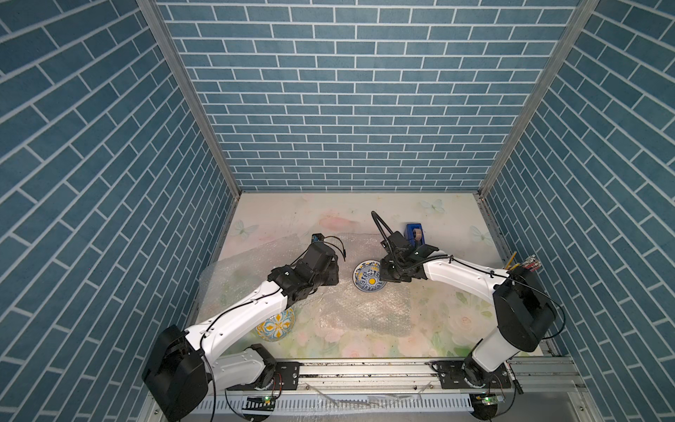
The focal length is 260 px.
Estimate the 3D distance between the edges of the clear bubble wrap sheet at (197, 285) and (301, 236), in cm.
41.0
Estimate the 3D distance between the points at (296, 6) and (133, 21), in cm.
43.4
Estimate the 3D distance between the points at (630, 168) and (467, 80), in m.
0.510
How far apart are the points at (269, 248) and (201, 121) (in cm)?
54.1
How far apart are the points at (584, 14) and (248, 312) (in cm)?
115.0
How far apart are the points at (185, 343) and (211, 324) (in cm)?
4.5
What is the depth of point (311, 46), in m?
0.797
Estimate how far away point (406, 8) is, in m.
0.724
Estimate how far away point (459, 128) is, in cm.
102.2
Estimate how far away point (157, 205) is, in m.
0.754
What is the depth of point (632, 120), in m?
0.609
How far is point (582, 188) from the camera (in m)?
0.741
